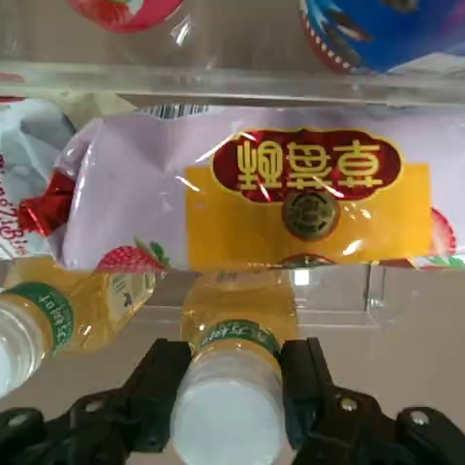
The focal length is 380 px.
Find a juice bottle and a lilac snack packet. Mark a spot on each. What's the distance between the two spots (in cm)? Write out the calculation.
Juice bottle: at (233, 383), depth ≈ 10.7 cm
Lilac snack packet: at (296, 199), depth ≈ 12.3 cm
Difference across the image ≈ 5.8 cm
Depth difference = 12.3 - 10.7 = 1.6 cm
Distance = √(difference across the image² + depth difference²) = √(5.8² + 1.6²) = 6.0 cm
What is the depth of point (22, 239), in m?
0.133
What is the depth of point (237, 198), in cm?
12.2
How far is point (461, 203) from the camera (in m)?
0.124
